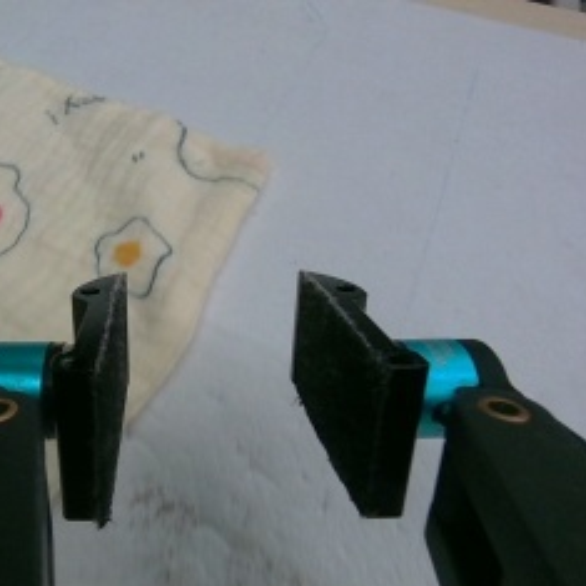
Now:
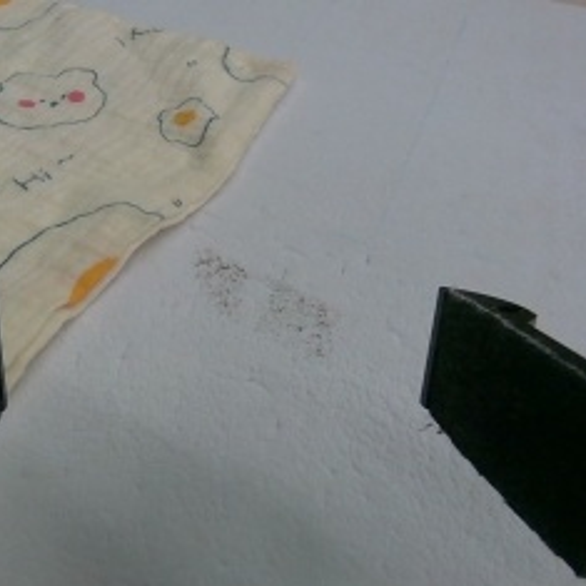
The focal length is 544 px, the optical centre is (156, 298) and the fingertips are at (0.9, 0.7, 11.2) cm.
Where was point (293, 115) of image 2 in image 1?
[265, 232]
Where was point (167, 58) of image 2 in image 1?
[108, 146]
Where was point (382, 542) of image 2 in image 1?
out of view
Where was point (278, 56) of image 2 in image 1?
[246, 142]
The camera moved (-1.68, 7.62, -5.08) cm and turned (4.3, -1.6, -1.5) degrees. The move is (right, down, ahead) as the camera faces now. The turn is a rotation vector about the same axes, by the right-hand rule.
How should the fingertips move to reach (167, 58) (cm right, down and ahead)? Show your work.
Same point in image 1: (108, 146)
Lens distortion: small
With the camera's turn undone = (108, 146) rotated by (-4.3, 1.6, 1.5) degrees = (127, 188)
Shift in y = 188 - 58 = 130 px
Pixels from centre = 188 - 298 = -110 px
Depth = (focal length * move down - pixels from centre * move ahead) / shift = (544 * 7.62 - (-110) * (-5.08)) / 130 = (4145.28 - 558.8) / 130 = 3586.48 / 130 = 27.6 cm
Right of the camera = (x - centre x) * depth / focal length = (167 - 156) * 27.6 / 544 = 0.6 cm
Down from the camera = (y - centre y) * depth / focal length = (58 - 298) * 27.6 / 544 = -12.2 cm
Offset = (right, down, depth) - fingertips = (0.6, -12.2, 27.6) - (0.9, 0.7, 11.2) = (-0.3, -12.9, 16.4) cm
Between the fingers? no
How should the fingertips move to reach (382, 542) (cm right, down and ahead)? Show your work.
Same point in image 1: out of view, so can't triangulate
Estimated depth: about 12.7 cm
Right of the camera = (x - centre x) * depth / focal length = (382 - 156) * 12.7 / 544 = 5.3 cm
Down from the camera = (y - centre y) * depth / focal length = (542 - 298) * 12.7 / 544 = 5.7 cm
Offset = (right, down, depth) - fingertips = (5.3, 5.7, 12.7) - (0.9, 0.7, 11.2) = (4.4, 5.0, 1.5) cm
Between the fingers? no
